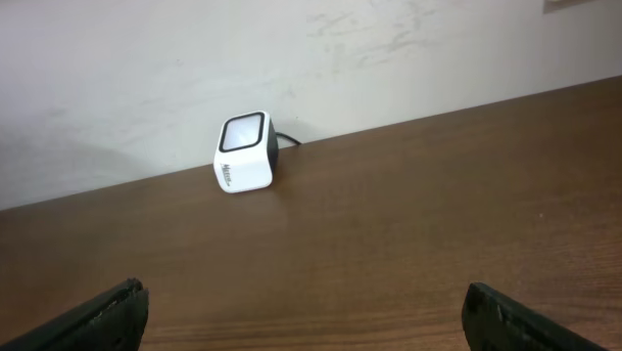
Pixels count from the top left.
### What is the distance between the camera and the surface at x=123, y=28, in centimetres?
The depth is 55.1 cm.

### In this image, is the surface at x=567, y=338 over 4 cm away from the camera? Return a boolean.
true

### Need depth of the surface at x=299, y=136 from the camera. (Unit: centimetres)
It's 63.5 cm away.

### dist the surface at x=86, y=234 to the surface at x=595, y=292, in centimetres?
Estimated: 65.4 cm.

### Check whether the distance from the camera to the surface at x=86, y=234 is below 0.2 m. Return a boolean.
false

